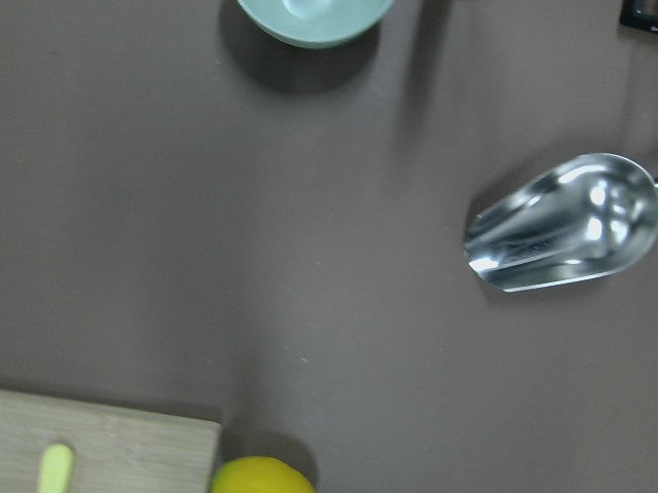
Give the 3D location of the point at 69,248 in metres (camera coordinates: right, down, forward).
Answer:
(-0.214, 0.003, 0.389)

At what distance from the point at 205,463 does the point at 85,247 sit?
7.97 inches

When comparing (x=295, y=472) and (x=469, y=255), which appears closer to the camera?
(x=295, y=472)

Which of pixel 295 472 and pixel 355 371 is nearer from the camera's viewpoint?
pixel 295 472

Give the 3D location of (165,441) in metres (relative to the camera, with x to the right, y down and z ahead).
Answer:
(-0.134, 0.159, 0.384)

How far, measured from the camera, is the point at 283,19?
387 millimetres

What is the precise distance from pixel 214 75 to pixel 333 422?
309 mm

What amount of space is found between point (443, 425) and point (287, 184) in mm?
248

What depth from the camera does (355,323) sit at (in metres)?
0.405

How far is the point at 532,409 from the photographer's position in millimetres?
417

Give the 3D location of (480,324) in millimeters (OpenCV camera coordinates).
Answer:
(131, 69, 413)

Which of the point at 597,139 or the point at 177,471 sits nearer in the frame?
the point at 177,471

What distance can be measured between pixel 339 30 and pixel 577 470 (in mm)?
430

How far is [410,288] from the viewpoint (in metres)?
0.408

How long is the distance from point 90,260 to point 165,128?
0.124 meters

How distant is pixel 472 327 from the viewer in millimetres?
412

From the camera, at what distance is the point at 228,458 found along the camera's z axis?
40.0 centimetres

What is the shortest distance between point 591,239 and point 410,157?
0.163 metres

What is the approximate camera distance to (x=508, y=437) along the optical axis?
0.416 m

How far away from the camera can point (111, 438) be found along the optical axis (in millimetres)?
383

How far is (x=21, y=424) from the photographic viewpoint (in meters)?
0.386
